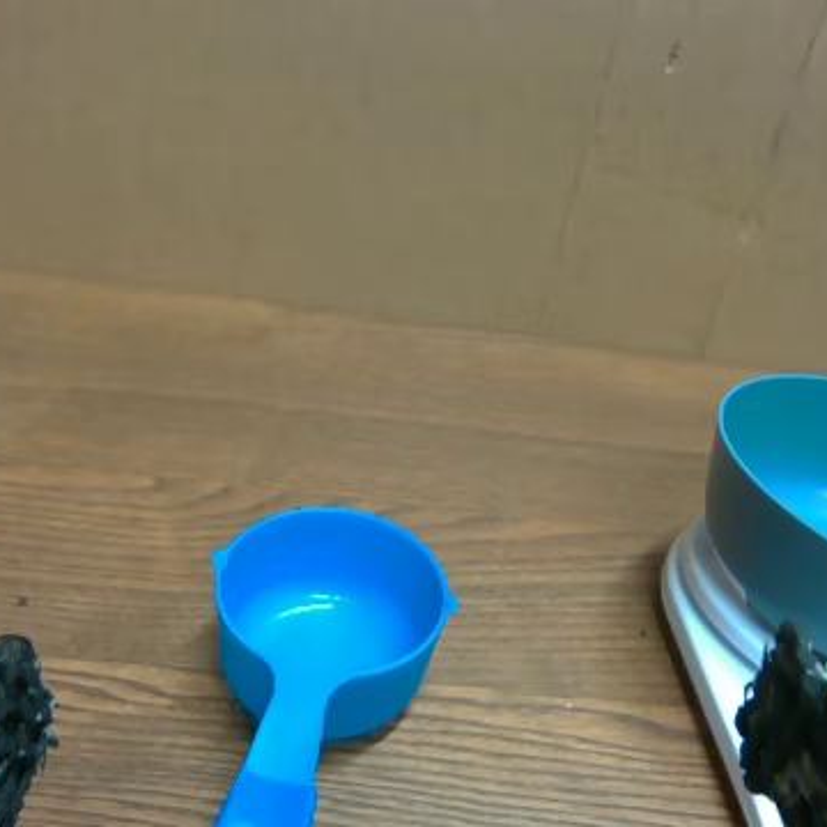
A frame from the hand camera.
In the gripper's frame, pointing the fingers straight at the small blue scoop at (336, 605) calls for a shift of 1.3 inches left and 5.5 inches down.
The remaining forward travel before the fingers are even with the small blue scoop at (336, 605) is 7.1 inches.
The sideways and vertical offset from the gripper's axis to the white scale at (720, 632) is 5.1 inches right and 5.9 inches down.
